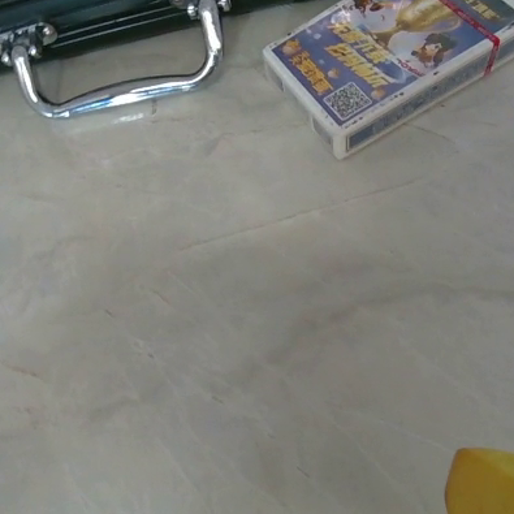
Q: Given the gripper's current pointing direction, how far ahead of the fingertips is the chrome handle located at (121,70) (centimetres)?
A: 22 centimetres.
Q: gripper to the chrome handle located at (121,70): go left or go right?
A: Left.
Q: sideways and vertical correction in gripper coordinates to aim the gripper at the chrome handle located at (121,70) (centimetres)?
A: 3 centimetres to the left, 6 centimetres up.
